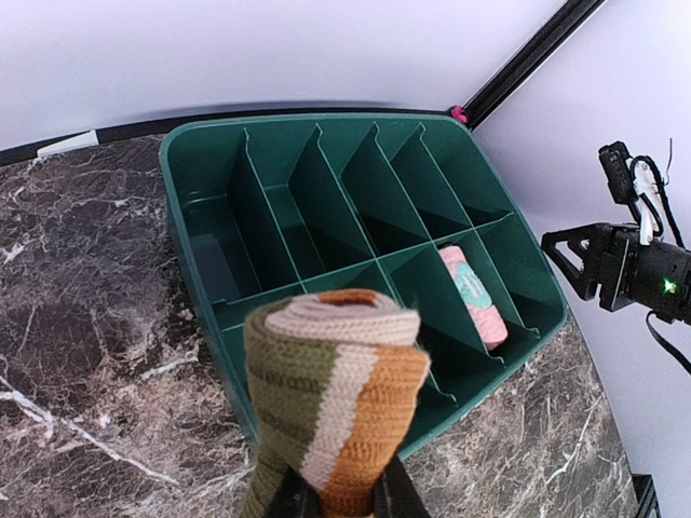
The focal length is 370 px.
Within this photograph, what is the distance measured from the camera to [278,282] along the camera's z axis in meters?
0.25

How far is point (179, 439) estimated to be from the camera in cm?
21.0

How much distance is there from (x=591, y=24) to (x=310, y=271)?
54.5 cm

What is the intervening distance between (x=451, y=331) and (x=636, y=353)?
37.1 centimetres

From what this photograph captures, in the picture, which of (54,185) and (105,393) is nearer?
(105,393)

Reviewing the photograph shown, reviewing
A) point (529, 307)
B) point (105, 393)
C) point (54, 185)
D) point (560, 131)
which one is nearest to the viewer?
point (105, 393)

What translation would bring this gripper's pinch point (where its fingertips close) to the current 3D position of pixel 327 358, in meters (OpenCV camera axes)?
(-0.004, -0.034, -0.024)

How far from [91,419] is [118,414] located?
0.02 m

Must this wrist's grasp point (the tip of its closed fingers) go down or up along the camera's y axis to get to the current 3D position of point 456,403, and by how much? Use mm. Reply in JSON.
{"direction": "down", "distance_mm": 40}

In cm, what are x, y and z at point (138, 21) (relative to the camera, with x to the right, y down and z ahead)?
(-15.4, -18.6, 21.8)

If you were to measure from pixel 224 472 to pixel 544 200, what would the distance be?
58.0 cm

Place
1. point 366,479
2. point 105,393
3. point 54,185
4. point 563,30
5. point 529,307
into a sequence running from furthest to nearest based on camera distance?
point 563,30 → point 529,307 → point 54,185 → point 105,393 → point 366,479

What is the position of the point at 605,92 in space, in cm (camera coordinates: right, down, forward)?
(39.3, -24.7, 40.5)

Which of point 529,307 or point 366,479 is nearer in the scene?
point 366,479

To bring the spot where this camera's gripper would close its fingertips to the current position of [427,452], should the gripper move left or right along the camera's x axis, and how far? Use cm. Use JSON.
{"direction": "right", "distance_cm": 7.4}

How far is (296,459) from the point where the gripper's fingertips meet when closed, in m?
0.03

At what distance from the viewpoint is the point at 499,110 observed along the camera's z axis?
1.844 ft

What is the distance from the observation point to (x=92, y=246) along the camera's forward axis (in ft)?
0.78

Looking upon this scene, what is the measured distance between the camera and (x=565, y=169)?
49.5cm

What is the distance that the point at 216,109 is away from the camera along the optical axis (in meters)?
0.36

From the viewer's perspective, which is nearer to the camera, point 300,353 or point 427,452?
point 300,353

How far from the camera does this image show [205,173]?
0.863 feet

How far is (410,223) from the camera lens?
29.6 cm

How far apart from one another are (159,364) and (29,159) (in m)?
0.22

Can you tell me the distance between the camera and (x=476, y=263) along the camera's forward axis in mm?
316

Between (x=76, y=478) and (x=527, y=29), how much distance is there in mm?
700

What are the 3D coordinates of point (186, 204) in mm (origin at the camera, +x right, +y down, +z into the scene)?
(-121, -45, 280)
